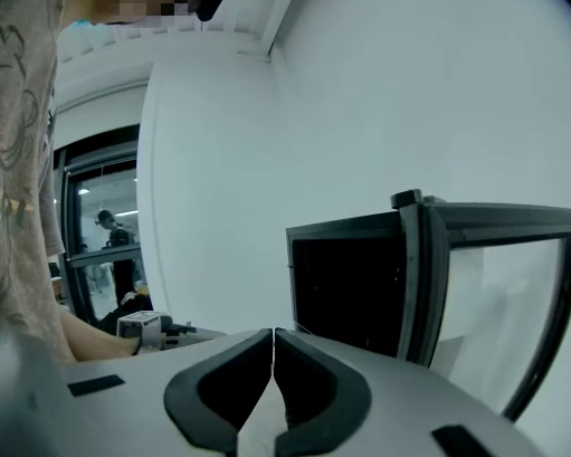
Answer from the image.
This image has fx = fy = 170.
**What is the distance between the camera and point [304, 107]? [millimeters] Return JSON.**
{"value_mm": 1000}

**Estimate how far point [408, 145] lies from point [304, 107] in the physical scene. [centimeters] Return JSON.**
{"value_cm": 77.6}

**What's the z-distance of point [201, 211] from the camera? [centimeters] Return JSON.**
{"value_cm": 95.9}

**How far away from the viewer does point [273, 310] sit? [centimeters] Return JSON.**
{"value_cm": 108.3}

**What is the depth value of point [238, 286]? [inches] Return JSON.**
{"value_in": 39.7}

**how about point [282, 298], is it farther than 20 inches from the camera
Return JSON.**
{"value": true}

